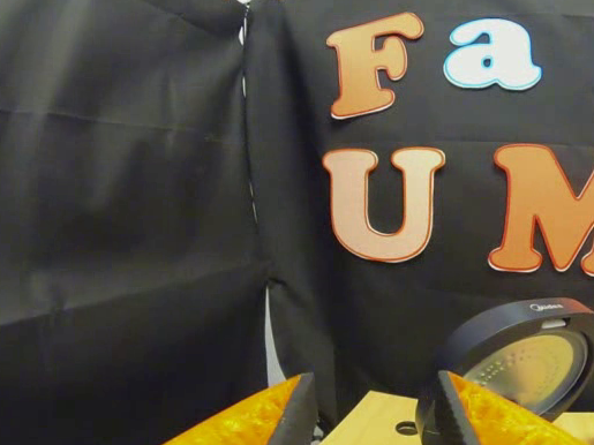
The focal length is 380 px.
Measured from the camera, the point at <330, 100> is 90.8 centimetres away.
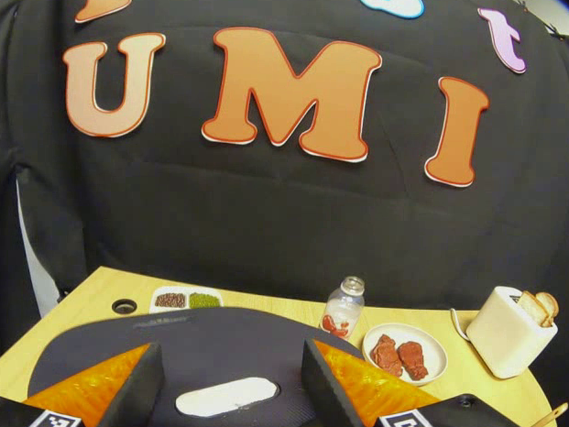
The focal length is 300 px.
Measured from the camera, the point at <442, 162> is 59.9 centimetres away.
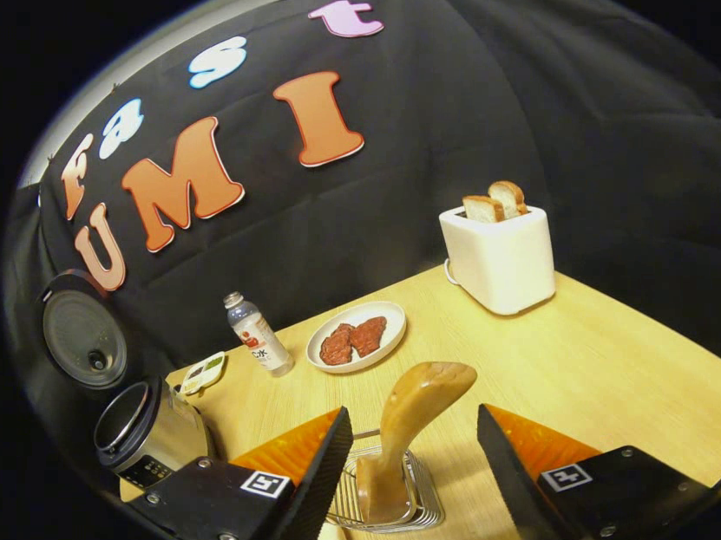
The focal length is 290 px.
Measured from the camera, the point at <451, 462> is 19.3 centimetres away.
